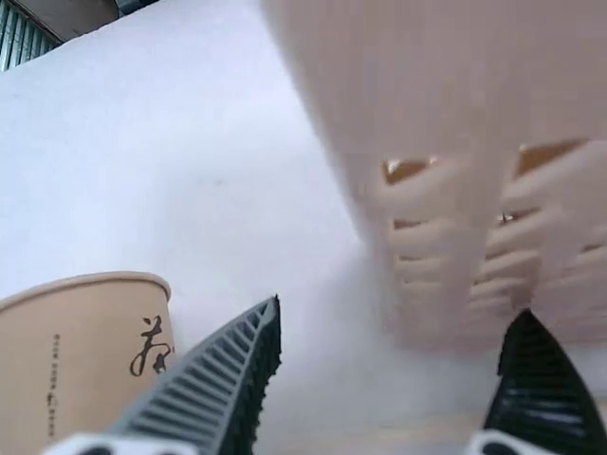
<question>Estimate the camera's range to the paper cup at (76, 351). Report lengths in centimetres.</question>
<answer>13.8 cm.</answer>
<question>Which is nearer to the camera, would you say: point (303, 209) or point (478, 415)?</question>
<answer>Point (478, 415).</answer>
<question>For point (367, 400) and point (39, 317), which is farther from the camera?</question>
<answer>Point (367, 400).</answer>
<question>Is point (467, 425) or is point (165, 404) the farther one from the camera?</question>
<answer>Point (467, 425).</answer>
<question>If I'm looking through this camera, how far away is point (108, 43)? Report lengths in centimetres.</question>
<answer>31.5 cm.</answer>
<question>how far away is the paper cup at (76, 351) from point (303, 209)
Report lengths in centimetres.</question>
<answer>11.4 cm.</answer>
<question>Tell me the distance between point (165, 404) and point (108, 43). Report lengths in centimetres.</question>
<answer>30.9 cm.</answer>
